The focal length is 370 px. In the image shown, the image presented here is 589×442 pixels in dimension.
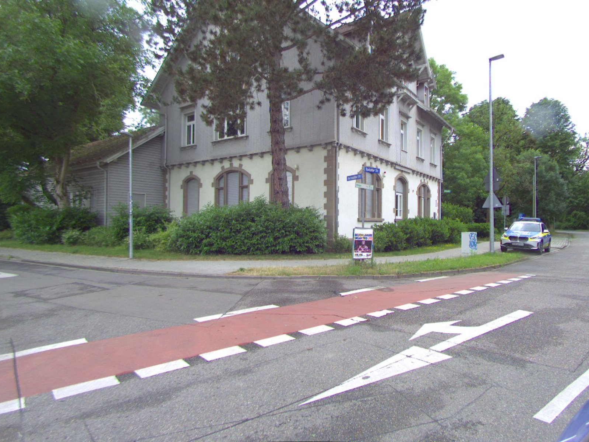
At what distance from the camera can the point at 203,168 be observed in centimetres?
2173

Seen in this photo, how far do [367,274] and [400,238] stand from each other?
22.5 ft

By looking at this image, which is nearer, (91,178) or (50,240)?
(50,240)

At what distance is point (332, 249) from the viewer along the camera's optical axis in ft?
49.0

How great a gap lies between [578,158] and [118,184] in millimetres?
68292

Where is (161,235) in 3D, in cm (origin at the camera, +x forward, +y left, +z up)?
(1510, 541, -55)

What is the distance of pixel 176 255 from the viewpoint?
45.8 feet

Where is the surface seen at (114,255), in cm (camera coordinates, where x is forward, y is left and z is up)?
(1466, 705, -130)

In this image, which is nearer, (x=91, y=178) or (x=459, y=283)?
(x=459, y=283)

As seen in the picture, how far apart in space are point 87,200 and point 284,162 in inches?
534

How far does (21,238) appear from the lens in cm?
2079

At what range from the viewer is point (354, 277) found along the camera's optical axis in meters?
10.0

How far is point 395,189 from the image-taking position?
2172 centimetres

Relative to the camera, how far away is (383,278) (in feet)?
31.7

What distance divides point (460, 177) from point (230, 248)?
29.3 metres

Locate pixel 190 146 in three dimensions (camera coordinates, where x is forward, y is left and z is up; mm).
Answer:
(22116, 6187, 4316)

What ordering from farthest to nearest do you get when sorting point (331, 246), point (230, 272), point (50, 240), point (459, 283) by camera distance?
point (50, 240), point (331, 246), point (230, 272), point (459, 283)

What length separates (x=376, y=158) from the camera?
19470 millimetres

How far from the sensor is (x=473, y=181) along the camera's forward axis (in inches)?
1399

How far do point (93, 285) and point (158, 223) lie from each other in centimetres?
904

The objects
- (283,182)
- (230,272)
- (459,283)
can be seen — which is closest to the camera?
(459,283)

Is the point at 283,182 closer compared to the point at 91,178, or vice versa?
the point at 283,182

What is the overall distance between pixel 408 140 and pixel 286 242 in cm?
1344
